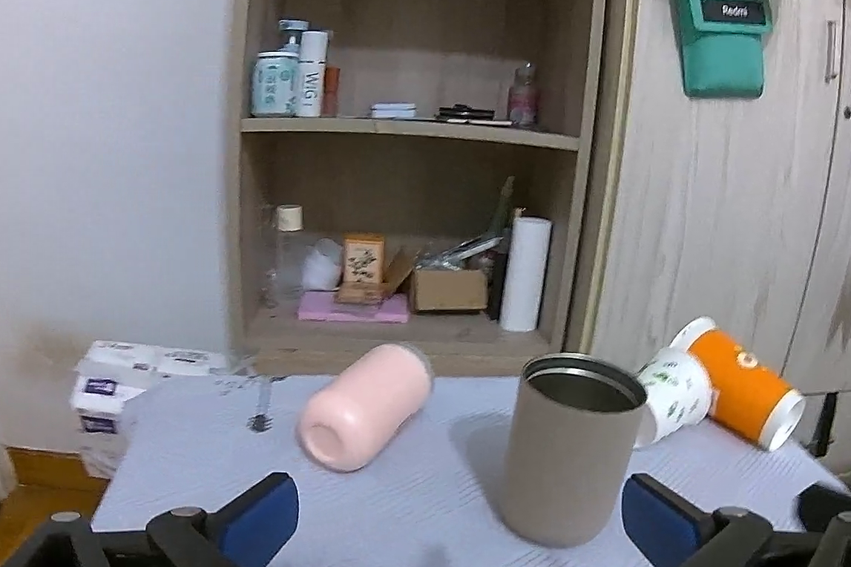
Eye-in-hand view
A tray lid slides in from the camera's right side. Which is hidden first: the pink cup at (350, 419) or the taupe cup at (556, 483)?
the taupe cup
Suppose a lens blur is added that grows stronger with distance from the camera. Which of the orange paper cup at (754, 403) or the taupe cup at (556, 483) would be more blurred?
the orange paper cup
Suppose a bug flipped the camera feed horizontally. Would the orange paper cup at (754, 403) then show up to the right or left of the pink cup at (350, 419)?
left
